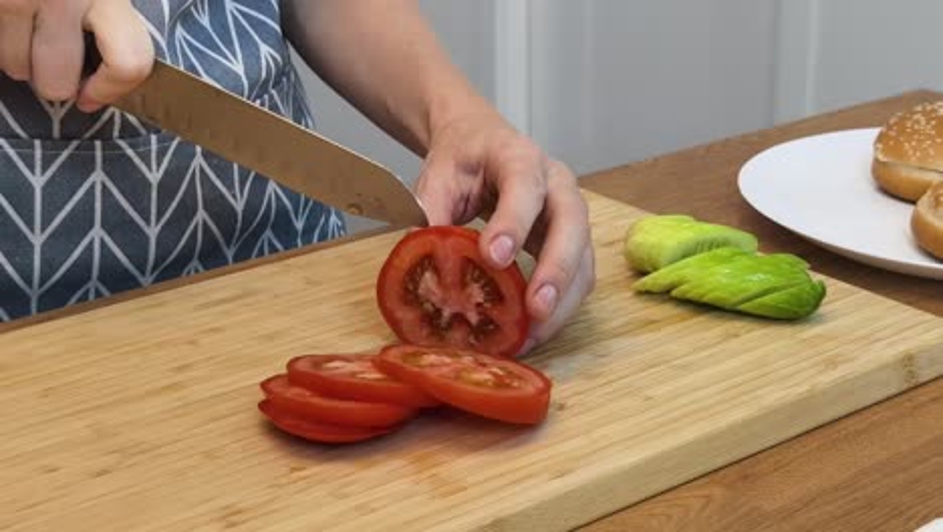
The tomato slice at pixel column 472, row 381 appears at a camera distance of 1.055 meters.
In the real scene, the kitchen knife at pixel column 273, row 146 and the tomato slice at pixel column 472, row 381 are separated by 0.187 meters, point to point.
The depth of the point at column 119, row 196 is 1.266 meters.
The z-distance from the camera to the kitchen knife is 1.167 meters.
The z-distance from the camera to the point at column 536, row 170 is 1.212 meters.
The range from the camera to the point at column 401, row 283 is 1.154 meters.
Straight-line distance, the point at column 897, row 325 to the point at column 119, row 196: 0.419 meters.
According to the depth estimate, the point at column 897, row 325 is 1.163 meters from the camera.
